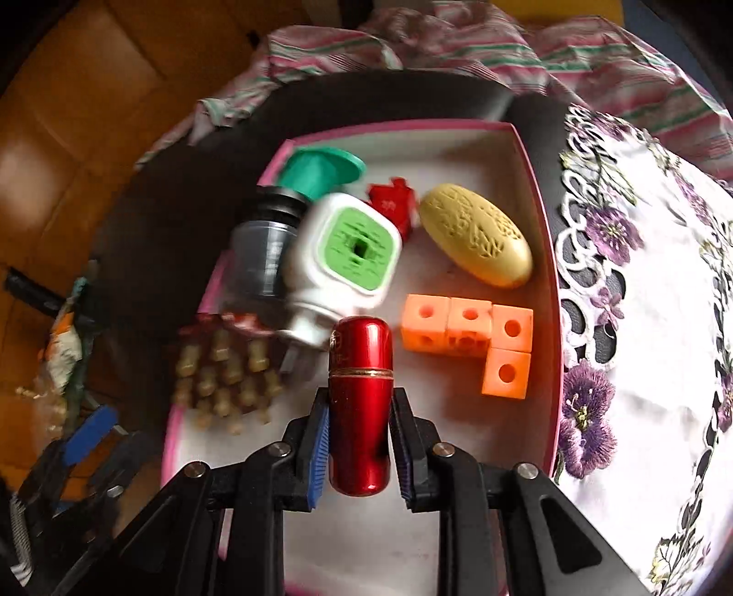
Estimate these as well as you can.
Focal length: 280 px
Roughly where is the red metal tube relative to the camera, in mm? Use x right, y down, z forward for the axes and give x, y, z.
Answer:
(0, 30, 101)
What are the coordinates, in mm, of the orange blocks in a camera-centered frame with axes x right, y down, z forward?
Answer:
(47, 8, 116)
